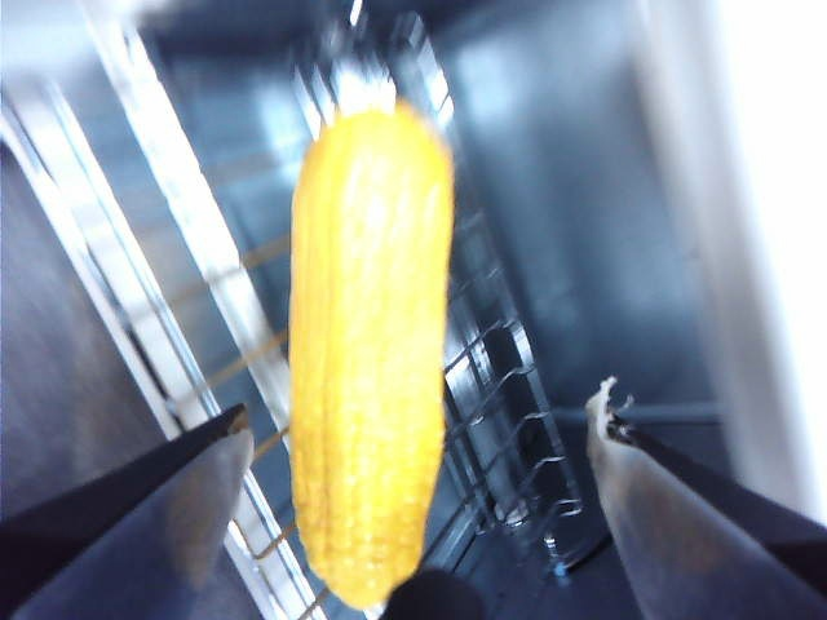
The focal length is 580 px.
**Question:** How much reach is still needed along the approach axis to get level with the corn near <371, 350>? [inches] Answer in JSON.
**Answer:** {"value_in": 0.9}

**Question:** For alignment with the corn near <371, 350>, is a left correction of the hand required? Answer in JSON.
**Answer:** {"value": true}

